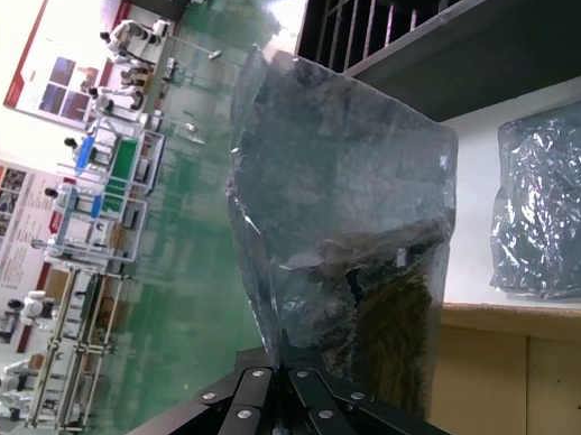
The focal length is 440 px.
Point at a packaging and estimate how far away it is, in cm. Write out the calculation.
Position in the image: (556, 210)
Opposite edges: (555, 109), (555, 297)
Span in the image = 297 - 109 = 188 px
Physical span ≈ 17.4 cm
Depth = focal length * physical span / span in the image = 440 * 17.4 / 188 = 40.7 cm
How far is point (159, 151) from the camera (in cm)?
635.3
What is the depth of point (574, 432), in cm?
33.3
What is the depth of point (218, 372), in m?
2.80
